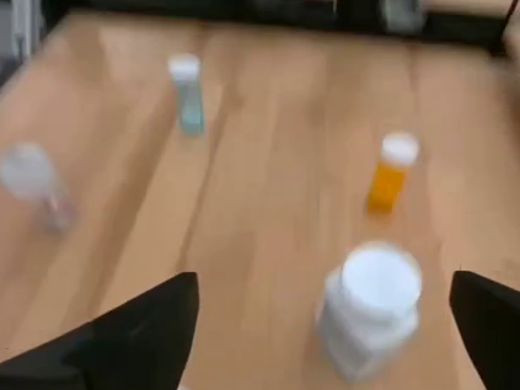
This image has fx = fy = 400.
If the small orange bottle at pixel (400, 143) were picked up and set down right beside the white bottle at pixel (366, 322), would it have moved mostly toward the camera or away from the camera? Return JSON.
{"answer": "toward the camera"}
First claim: the small orange bottle at pixel (400, 143) is not nearer the camera than the white bottle at pixel (366, 322). Second claim: the white bottle at pixel (366, 322) is not nearer the camera than the small orange bottle at pixel (400, 143). Which is mistaken, the first claim or the second claim? Return JSON.
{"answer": "the second claim"}
